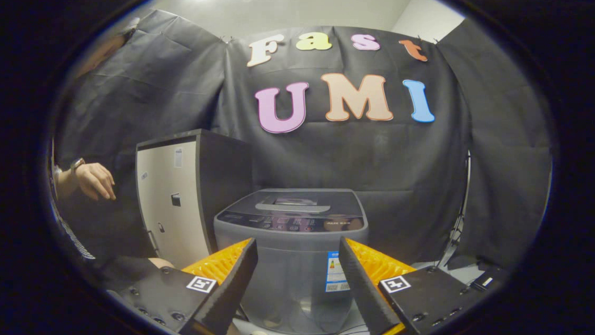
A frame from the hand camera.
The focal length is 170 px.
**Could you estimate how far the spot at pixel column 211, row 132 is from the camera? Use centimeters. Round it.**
39 centimeters

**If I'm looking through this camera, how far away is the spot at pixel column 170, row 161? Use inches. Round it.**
15 inches

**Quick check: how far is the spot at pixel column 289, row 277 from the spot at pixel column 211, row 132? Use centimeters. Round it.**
44 centimeters

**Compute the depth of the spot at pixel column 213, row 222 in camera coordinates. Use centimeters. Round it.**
39 centimeters

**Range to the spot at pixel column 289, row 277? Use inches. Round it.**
12 inches

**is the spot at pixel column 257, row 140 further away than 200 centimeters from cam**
No

